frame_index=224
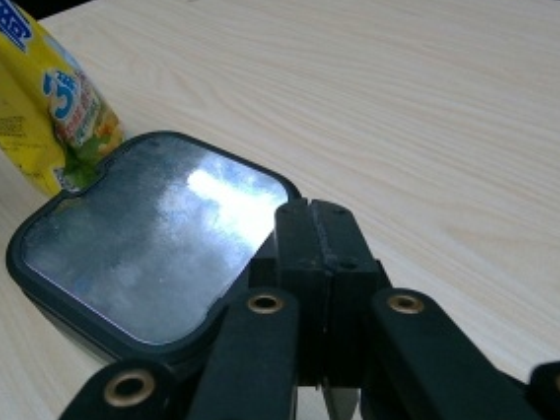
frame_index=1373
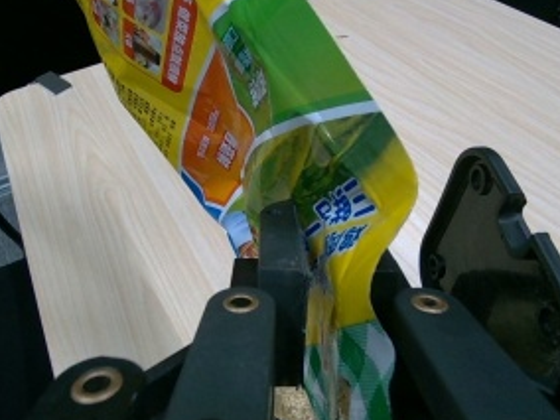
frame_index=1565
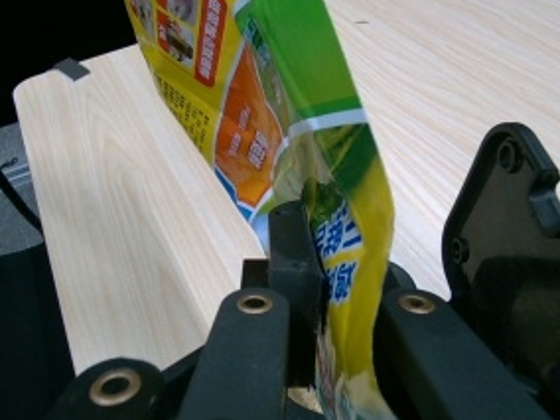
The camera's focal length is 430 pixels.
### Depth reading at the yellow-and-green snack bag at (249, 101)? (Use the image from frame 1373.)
Roughly 9.9 cm.

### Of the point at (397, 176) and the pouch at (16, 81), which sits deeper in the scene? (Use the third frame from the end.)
The point at (397, 176), it's more distant.

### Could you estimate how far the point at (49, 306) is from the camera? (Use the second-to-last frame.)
28.1 cm.

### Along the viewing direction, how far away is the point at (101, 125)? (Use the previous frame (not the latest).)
Depth: 40.7 cm.

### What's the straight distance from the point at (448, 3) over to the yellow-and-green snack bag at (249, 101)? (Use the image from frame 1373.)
Around 55.9 cm.

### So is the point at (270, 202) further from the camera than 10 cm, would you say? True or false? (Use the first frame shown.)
true

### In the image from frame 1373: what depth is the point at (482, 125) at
Somewhere near 38.7 cm.

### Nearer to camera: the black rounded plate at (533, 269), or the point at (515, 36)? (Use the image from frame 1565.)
The black rounded plate at (533, 269).

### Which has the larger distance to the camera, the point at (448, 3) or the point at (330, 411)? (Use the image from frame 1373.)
My answer is the point at (448, 3).

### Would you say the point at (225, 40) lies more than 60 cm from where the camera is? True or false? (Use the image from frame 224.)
false

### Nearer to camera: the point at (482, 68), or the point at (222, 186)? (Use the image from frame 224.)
I'd say the point at (222, 186).

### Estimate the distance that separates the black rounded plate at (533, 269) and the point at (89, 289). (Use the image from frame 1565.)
The distance is about 26.1 cm.

